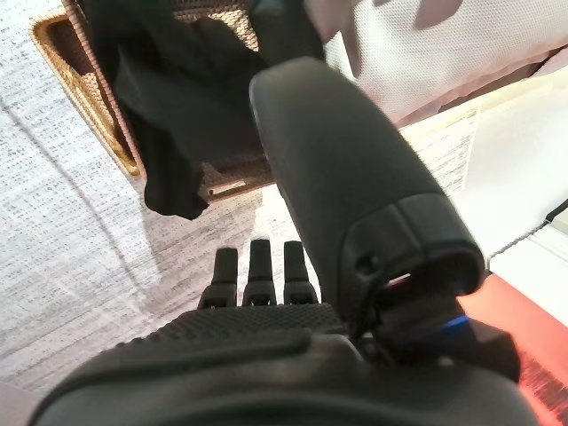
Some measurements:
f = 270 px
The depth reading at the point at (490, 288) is 225.8 cm.
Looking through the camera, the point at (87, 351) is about 96.9 cm away.
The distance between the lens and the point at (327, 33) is 45.4 cm.
